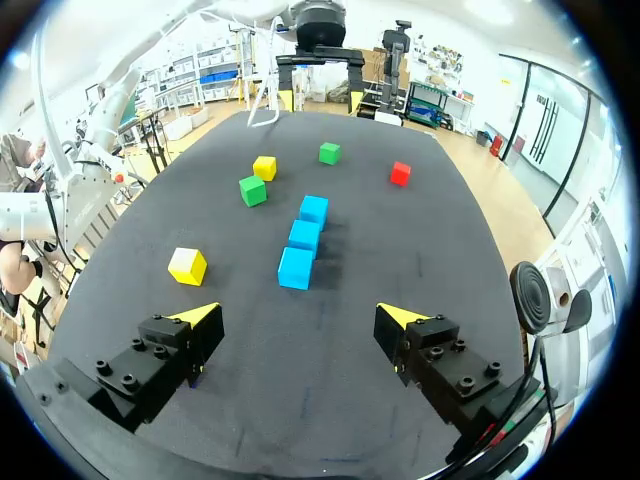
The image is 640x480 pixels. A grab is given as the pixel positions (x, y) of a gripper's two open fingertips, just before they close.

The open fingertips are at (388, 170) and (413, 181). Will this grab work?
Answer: Yes

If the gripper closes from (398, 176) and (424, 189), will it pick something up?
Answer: No

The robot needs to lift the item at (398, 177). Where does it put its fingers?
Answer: [[386, 172], [412, 183]]

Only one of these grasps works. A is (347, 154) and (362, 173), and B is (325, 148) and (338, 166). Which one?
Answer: B

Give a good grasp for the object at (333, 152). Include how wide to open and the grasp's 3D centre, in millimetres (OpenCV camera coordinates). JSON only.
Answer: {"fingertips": [[317, 153], [342, 161]], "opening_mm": 52, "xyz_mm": [45, -143, 384]}

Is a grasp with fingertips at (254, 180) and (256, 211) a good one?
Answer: Yes

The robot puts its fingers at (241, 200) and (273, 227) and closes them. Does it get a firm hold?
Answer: No

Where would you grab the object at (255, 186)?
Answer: [[236, 201], [269, 189]]

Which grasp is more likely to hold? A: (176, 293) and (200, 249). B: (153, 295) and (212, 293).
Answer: A

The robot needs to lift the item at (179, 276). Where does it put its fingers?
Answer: [[164, 272], [222, 270]]

